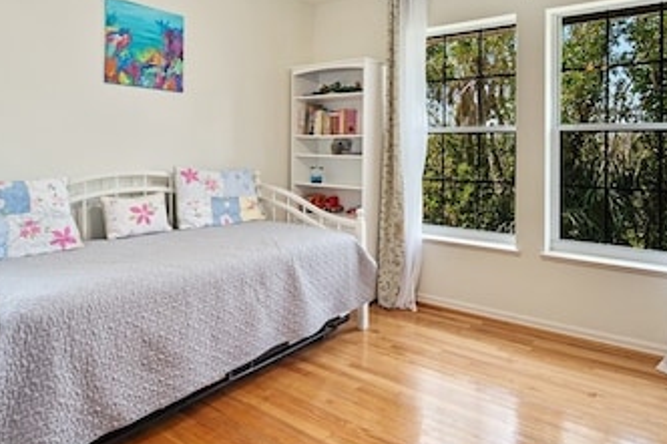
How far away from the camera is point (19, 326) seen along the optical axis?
159 cm

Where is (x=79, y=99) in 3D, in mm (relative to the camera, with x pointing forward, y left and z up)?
(2727, 1435, 710)

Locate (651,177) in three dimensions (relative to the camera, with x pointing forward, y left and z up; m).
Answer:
(2.88, -1.91, 0.28)

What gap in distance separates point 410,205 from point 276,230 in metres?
1.06

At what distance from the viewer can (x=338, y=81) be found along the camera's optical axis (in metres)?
3.99

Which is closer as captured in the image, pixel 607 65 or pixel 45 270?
pixel 45 270

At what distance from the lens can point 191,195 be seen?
10.4 feet

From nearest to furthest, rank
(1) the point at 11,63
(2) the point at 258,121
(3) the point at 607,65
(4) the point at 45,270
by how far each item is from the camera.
(4) the point at 45,270 < (1) the point at 11,63 < (3) the point at 607,65 < (2) the point at 258,121

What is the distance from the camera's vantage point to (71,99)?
2.69m

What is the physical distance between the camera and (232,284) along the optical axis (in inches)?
91.4

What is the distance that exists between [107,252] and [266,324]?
84 cm

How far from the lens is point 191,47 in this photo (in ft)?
10.7

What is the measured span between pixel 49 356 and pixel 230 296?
790 mm

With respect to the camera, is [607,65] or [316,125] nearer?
[607,65]

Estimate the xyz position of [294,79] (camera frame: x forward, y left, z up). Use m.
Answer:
(3.97, 0.32, 1.21)

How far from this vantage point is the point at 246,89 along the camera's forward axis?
3664 mm

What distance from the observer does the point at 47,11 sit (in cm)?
252

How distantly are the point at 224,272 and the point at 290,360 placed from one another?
799mm

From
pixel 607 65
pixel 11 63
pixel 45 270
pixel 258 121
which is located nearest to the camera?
pixel 45 270

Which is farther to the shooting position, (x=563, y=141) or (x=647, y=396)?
(x=563, y=141)

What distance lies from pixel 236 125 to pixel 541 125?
215 cm

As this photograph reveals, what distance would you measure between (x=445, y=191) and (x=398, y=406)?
5.94 ft

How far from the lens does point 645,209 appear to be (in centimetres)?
293
